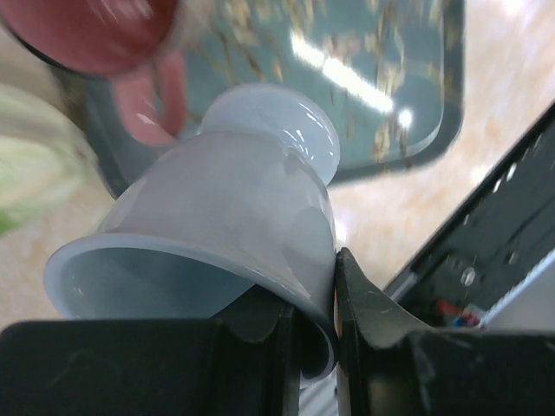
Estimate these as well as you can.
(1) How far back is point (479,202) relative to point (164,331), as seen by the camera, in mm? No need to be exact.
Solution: 324
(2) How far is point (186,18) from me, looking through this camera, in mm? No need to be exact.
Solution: 280
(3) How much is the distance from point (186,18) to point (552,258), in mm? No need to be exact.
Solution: 433
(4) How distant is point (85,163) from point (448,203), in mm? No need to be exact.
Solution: 320
